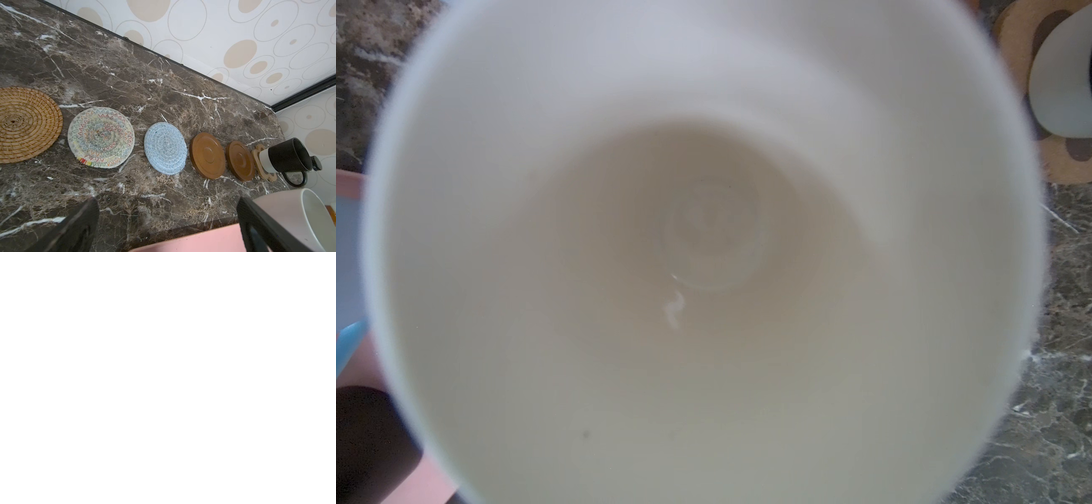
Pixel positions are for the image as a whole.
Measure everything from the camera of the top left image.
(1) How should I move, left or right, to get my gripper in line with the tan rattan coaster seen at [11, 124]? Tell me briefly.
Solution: Pretty sure it's left.
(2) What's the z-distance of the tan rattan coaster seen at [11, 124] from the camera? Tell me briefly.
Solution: About 19.3 cm from the camera.
